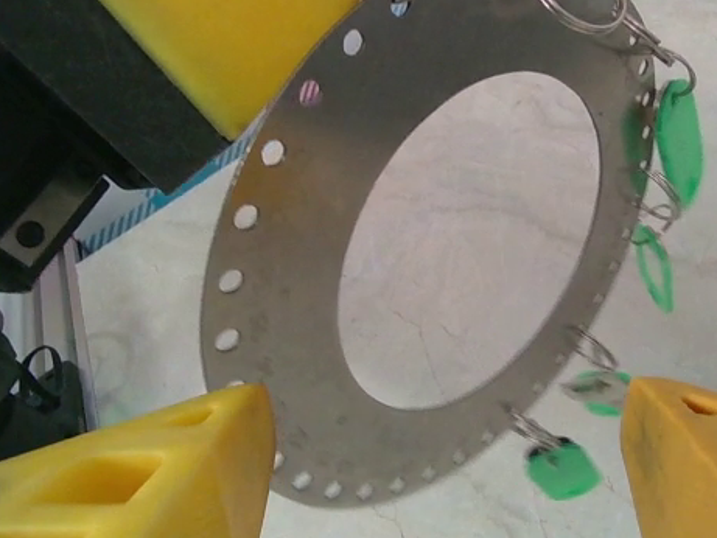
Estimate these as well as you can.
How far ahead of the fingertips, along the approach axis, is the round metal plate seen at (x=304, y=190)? 3.9 centimeters
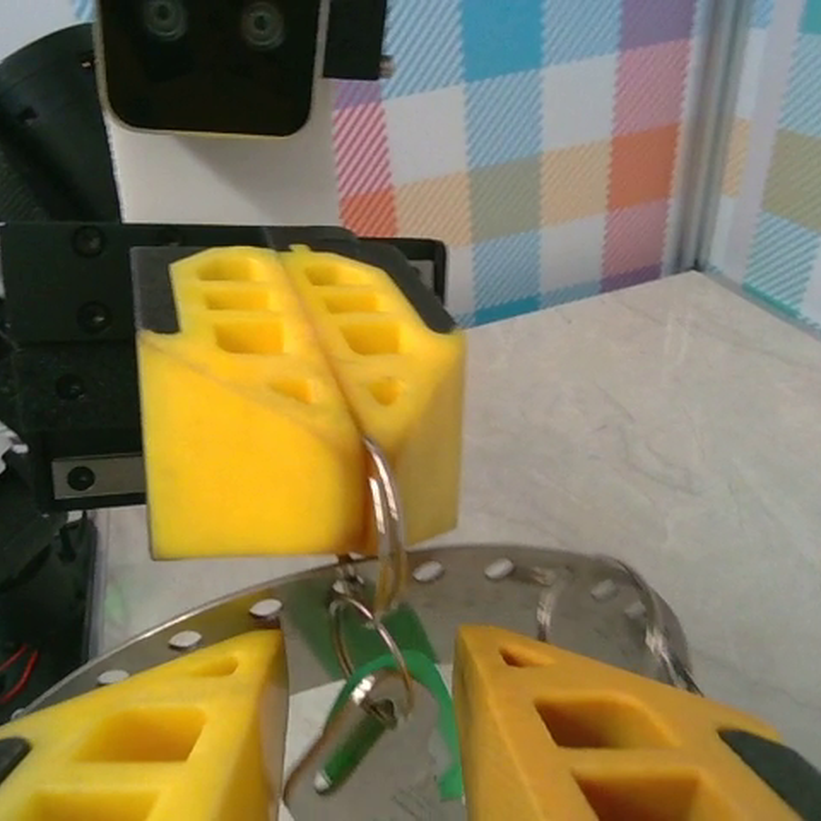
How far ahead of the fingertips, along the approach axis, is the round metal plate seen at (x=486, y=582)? 1.5 centimeters
